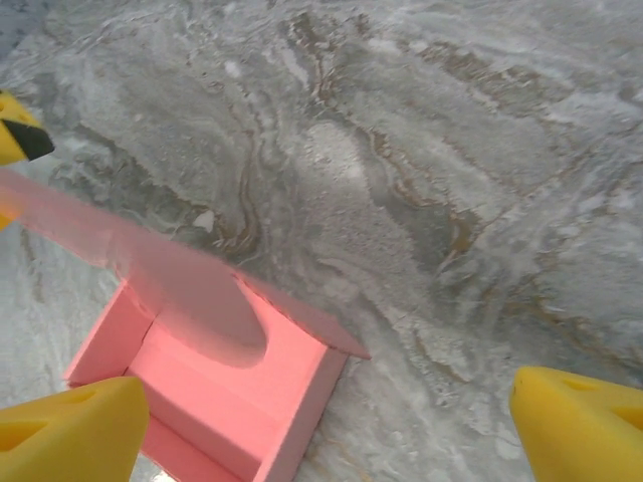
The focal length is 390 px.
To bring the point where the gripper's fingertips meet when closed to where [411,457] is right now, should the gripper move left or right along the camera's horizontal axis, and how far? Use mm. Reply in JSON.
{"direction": "right", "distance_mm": 46}

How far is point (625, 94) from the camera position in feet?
0.849

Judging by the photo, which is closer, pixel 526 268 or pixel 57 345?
pixel 526 268

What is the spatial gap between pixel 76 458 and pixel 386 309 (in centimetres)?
19.3

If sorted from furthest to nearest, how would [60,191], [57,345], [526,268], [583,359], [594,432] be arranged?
[60,191] → [57,345] → [526,268] → [583,359] → [594,432]

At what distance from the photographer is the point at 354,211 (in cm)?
28.3

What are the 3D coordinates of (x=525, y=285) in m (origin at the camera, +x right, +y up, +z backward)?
(0.117, -0.026, -0.225)

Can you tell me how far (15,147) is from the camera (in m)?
0.230

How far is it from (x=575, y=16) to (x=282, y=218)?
0.274 metres

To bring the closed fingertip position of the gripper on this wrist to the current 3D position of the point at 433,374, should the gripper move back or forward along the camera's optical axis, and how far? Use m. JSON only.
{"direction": "forward", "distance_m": 0.127}

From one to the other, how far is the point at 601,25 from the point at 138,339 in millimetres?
411

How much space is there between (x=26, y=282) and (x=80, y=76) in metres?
0.286

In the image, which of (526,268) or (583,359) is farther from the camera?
(526,268)

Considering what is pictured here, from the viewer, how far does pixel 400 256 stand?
25.7 centimetres

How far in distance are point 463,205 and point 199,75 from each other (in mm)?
313

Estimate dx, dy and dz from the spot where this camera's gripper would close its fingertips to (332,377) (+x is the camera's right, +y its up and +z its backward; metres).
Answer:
(0.004, -0.041, -0.126)

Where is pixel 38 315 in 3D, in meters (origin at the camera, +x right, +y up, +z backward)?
(-0.243, -0.064, -0.332)

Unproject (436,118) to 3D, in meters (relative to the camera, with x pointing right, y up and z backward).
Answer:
(0.086, 0.093, -0.297)

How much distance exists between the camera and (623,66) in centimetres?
26.8

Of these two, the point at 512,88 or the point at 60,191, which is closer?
the point at 512,88

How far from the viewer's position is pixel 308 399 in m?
0.200

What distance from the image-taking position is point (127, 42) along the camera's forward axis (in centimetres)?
49.5

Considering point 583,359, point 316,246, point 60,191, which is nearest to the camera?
point 583,359

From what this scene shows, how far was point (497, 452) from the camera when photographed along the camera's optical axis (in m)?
0.195

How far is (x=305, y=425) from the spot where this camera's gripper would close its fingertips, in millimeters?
132

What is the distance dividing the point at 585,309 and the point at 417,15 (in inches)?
11.30

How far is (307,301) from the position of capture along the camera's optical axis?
26.3 cm
